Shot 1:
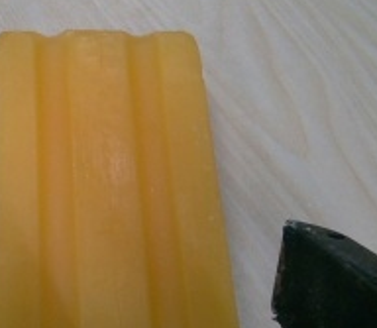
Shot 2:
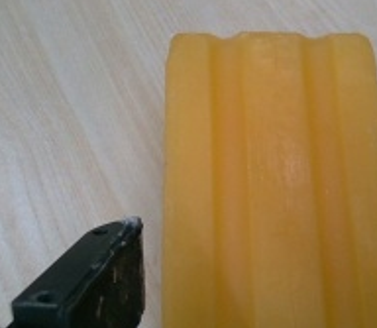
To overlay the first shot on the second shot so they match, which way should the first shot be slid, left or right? right
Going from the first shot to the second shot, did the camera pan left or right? left
